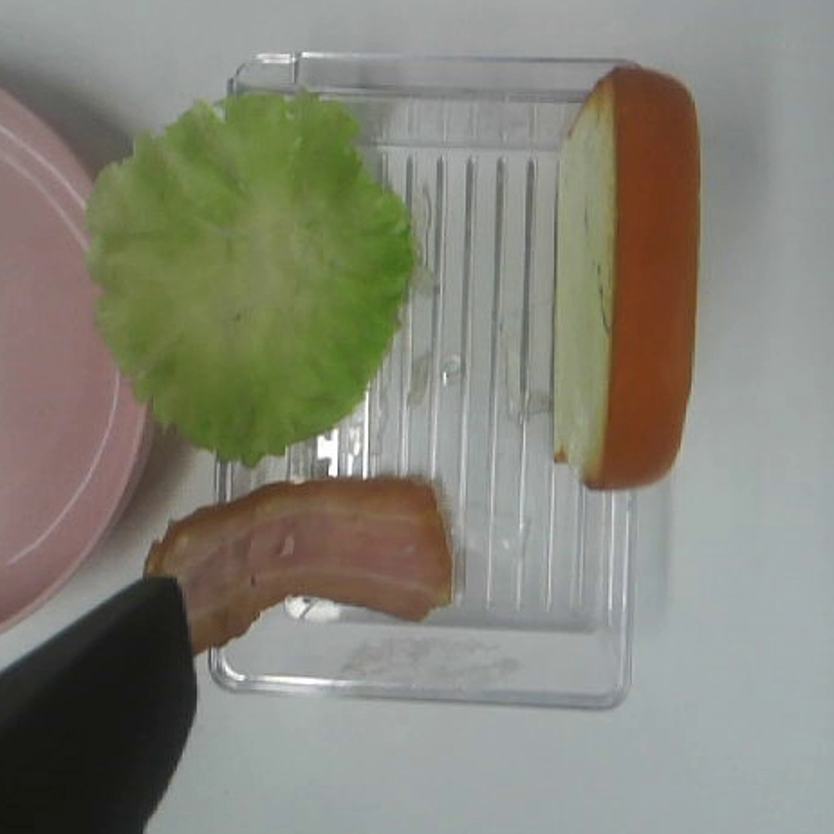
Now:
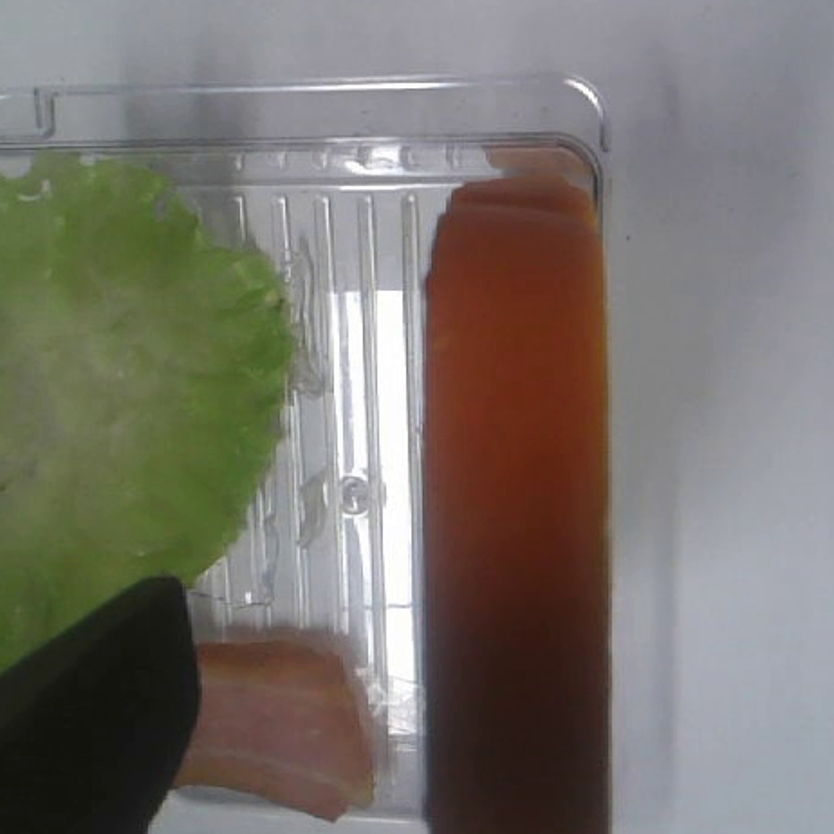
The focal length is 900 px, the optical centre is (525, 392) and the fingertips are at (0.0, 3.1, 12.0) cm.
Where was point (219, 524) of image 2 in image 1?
[351, 388]
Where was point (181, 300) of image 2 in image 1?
[345, 218]
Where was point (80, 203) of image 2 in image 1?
[312, 128]
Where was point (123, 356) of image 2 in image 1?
[309, 249]
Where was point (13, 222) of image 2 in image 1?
[276, 132]
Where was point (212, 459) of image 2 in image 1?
[351, 337]
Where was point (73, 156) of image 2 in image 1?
[316, 94]
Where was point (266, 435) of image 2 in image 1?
[387, 326]
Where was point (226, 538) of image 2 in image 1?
[354, 400]
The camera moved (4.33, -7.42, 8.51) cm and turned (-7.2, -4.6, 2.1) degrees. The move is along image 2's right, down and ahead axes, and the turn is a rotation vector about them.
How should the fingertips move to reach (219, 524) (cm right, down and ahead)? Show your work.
In image 1: (351, 388)
Lens distortion: small
Corrected for the turn = (351, 388) rotated by (7.2, 4.6, -2.1) degrees = (422, 280)
Disparity in y = 280 - 524 = -244 px
Pixels from centre = 280 - 392 = -112 px
Depth = (focal length · move down - pixels from centre · move ahead) / disparity = (900 · (-7.42) - (-112) · 8.51) / (-244) = (-6678 - (-953.12)) / (-244) = -5724.88 / (-244) = 23.5 cm
Right of the camera = (x - centre x) · depth / focal length = (219 - 525) · 23.5 / 900 = -8.0 cm
Down from the camera = (y - centre y) · depth / focal length = (524 - 392) · 23.5 / 900 = 3.4 cm
From the fingertips = (right, down, depth) - fingertips = (-8.0, 3.4, 23.5) - (0.0, 3.1, 12.0) = (-8.0, 0.3, 11.5) cm
Between the fingers? no
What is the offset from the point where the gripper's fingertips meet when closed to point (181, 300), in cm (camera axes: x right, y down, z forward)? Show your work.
In image 1: (345, 218)
Lens distortion: small
Corrected for the turn = (345, 218) rotated by (7.2, 4.6, -2.1) degrees = (406, 106)
Disparity in x = 406 - 181 = 225 px
Pixels from centre = 406 - 525 = -119 px
Depth = (focal length · move right - pixels from centre · move ahead) / disparity = (900 · 4.33 - (-119) · 8.51) / 225 = (3897 - (-1012.69)) / 225 = 4909.69 / 225 = 21.8 cm
Right of the camera = (x - centre x) · depth / focal length = (181 - 525) · 21.8 / 900 = -8.3 cm
Down from the camera = (y - centre y) · depth / focal length = (300 - 392) · 21.8 / 900 = -2.2 cm
From the fingertips = (right, down, depth) - fingertips = (-8.3, -2.2, 21.8) - (0.0, 3.1, 12.0) = (-8.3, -5.3, 9.8) cm
Between the fingers? no
